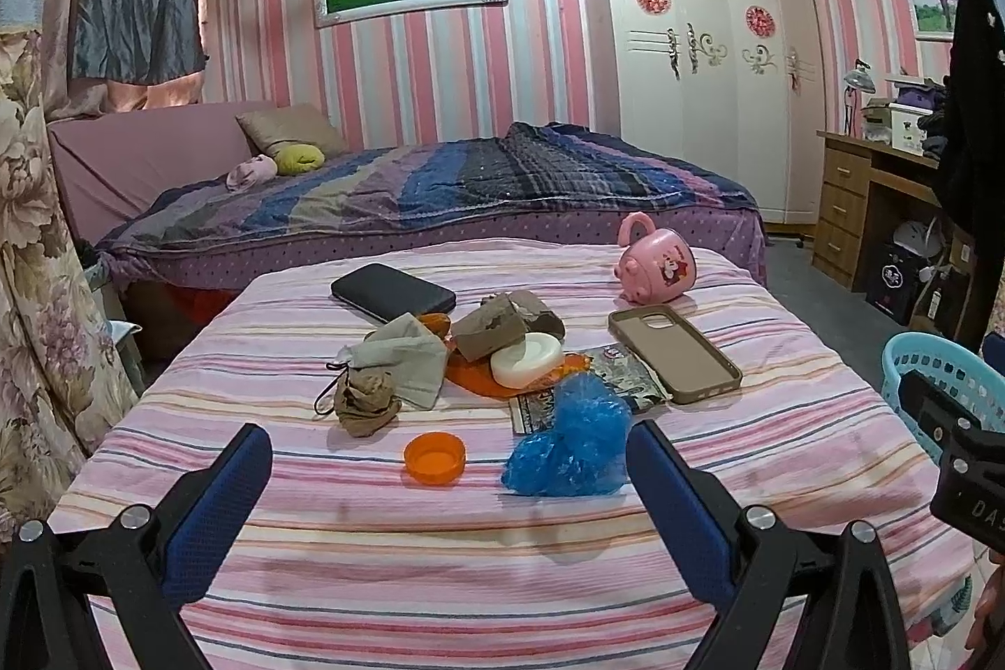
Length of the straight line joining the grey cloth pouch @ (407, 355) and the crumpled blue plastic bag @ (568, 440)? 17.3 centimetres
the small orange cap how wide 4.1 centimetres
Measure the width of the brown crumpled wad from the image. 4.7 centimetres
Which is at a greater distance from the camera, the pink mug or the white oval lid? the pink mug
Which one is less deep in the scene, the crumpled blue plastic bag or the torn cardboard tube? the crumpled blue plastic bag
